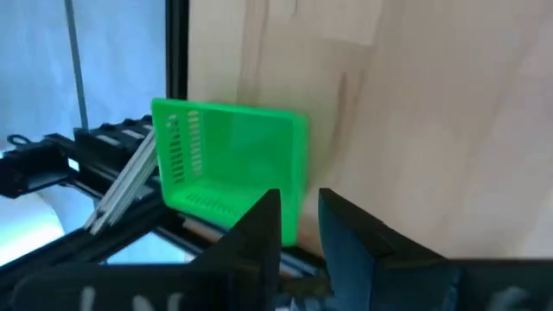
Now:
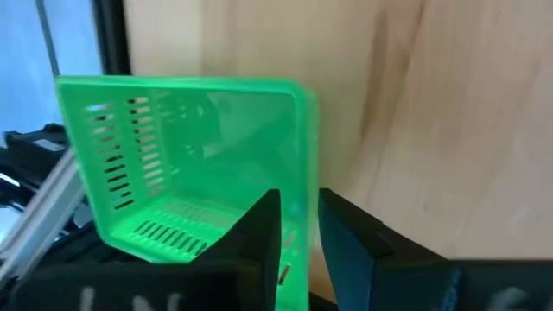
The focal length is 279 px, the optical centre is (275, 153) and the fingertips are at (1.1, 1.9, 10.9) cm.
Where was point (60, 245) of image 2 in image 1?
[136, 205]
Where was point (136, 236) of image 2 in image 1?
[188, 201]
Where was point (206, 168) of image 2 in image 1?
[232, 159]
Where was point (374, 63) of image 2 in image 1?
[340, 99]
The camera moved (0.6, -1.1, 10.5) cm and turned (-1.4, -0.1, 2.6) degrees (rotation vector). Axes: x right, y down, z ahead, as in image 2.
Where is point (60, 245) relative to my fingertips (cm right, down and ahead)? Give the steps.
In image 1: (136, 205)
Lens distortion: small
Without the rotation = (136, 205) rotated by (1.4, 0.1, -2.6) degrees = (140, 204)
Shift in x = 140 - 60 = 80 px
Pixels from centre = 140 - 275 = -135 px
Depth = (focal length × move right - pixels from centre × move ahead) / shift = (279 × 0.6 - (-135) × 10.5) / 80 = (167.4 - (-1417.5)) / 80 = 1584.9 / 80 = 19.8 cm
Right of the camera ≈ -15.5 cm
Down from the camera ≈ 6.7 cm
Offset = (right, down, depth) - fingertips = (-15.5, 6.7, 19.8) - (1.1, 1.9, 10.9) = (-16.6, 4.8, 8.9) cm
Would the fingertips close on that exact spot? no
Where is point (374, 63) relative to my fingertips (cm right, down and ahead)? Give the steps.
In image 1: (340, 99)
Lens distortion: small
Without the rotation = (340, 99) rotated by (1.4, 0.1, -2.6) degrees = (338, 89)
Shift in x = 338 - 374 = -36 px
Pixels from centre = 338 - 275 = 63 px
Depth = (focal length × move right - pixels from centre × move ahead) / shift = (279 × 0.6 - 63 × 10.5) / (-36) = (167.4 - 661.5) / (-36) = -494.1 / (-36) = 13.7 cm
Right of the camera = (x - centre x) × depth / focal length = (374 - 275) × 13.7 / 279 = 4.9 cm
Down from the camera = (y - centre y) × depth / focal length = (63 - 153) × 13.7 / 279 = -4.4 cm
Offset = (right, down, depth) - fingertips = (4.9, -4.4, 13.7) - (1.1, 1.9, 10.9) = (3.8, -6.3, 2.8) cm
Would the fingertips close on that exact spot? no
